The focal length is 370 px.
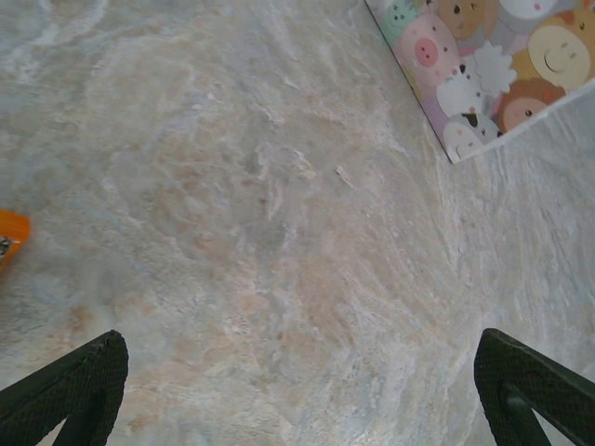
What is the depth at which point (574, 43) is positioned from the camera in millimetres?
260

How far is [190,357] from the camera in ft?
0.69

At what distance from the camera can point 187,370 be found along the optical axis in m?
0.21

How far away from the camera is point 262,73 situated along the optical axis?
30.0 centimetres

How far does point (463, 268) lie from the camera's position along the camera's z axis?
1.091 ft

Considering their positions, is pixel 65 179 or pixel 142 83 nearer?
pixel 65 179

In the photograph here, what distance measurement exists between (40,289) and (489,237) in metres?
0.37

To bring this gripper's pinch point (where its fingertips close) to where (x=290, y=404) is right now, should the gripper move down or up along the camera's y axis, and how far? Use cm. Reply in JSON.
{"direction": "down", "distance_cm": 7.9}

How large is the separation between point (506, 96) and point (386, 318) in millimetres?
215

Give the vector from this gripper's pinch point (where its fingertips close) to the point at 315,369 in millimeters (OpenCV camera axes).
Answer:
(11, 63, 145)

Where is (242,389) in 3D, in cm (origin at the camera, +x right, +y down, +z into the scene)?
(-3.2, 9.9, 21.7)

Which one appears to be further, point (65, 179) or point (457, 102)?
point (457, 102)

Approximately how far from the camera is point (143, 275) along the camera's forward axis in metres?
0.21

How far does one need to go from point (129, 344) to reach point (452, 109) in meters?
0.34

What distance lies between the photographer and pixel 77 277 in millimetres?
197

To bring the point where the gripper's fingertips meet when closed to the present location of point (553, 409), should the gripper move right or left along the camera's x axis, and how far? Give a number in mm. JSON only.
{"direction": "right", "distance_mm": 46}

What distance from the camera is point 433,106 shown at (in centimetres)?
36.6

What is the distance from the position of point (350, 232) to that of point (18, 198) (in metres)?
0.22

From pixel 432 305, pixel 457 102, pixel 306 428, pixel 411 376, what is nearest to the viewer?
pixel 306 428

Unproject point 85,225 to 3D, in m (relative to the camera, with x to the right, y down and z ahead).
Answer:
(-0.121, 0.000, 0.207)

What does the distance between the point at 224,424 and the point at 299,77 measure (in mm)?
270

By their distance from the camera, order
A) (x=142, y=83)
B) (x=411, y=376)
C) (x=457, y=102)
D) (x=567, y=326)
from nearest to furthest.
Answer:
(x=142, y=83) → (x=411, y=376) → (x=457, y=102) → (x=567, y=326)

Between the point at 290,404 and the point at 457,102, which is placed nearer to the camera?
the point at 290,404

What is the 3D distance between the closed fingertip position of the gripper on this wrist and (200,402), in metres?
0.14

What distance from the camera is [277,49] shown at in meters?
0.32

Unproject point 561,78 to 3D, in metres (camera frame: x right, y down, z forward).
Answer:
(0.203, -0.112, 0.275)

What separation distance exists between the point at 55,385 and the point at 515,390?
0.09 m
